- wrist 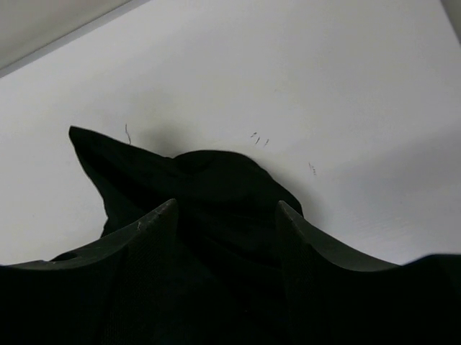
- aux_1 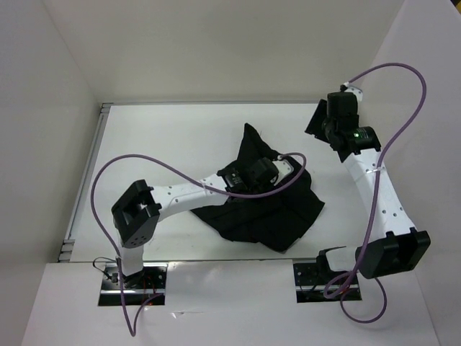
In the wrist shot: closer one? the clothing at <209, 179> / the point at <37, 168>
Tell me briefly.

The clothing at <209, 179>.

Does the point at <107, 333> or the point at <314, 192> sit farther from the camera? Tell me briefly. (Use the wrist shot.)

The farther one is the point at <314, 192>.

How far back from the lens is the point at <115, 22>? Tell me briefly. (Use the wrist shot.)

Somewhere near 19 in.

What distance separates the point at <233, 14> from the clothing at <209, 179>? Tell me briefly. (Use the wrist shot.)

Best guess: 11 in.

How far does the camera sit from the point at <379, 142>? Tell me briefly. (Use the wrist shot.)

15 in, roughly.

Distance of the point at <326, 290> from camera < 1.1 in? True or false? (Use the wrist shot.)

False.

